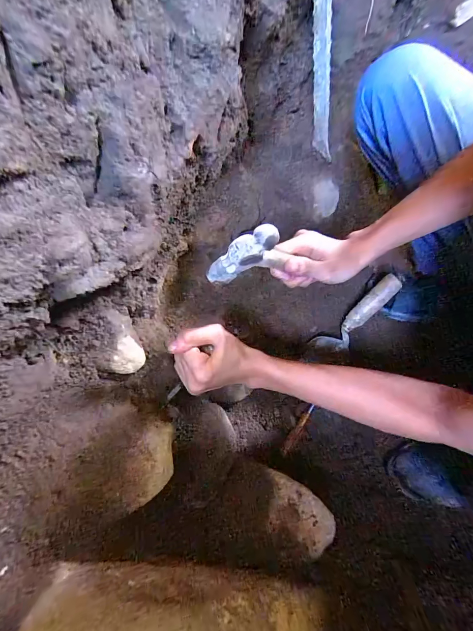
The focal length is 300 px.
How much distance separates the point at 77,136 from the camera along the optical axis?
0.252 metres

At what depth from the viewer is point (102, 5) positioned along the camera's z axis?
0.249 m

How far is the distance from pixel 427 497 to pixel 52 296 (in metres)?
0.593

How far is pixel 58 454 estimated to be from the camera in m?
0.335

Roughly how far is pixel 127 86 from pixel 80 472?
0.386m

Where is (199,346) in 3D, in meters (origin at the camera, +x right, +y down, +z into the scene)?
(-0.044, 0.037, 0.358)

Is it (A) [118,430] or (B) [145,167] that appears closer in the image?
(B) [145,167]

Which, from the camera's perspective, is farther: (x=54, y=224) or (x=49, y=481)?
(x=49, y=481)

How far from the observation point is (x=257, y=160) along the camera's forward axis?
560 millimetres

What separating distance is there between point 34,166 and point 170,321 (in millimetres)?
321

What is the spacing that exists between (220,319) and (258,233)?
32.1 centimetres

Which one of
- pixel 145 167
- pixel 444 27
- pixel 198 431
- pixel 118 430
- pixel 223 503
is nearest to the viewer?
pixel 145 167

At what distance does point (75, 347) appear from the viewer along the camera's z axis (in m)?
0.390

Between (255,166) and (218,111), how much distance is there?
191 mm

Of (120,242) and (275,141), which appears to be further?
(275,141)

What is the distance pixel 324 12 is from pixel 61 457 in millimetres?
679

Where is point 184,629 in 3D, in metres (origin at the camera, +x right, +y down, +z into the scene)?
(-0.043, 0.261, 0.252)

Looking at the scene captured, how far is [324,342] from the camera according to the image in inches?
22.16

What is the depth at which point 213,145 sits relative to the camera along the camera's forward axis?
1.333 feet

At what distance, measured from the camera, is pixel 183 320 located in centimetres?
54.2

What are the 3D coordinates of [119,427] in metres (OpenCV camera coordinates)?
(-0.139, 0.134, 0.361)

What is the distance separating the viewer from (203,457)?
488 millimetres

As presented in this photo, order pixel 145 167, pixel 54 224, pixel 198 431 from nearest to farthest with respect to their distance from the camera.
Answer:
pixel 54 224, pixel 145 167, pixel 198 431
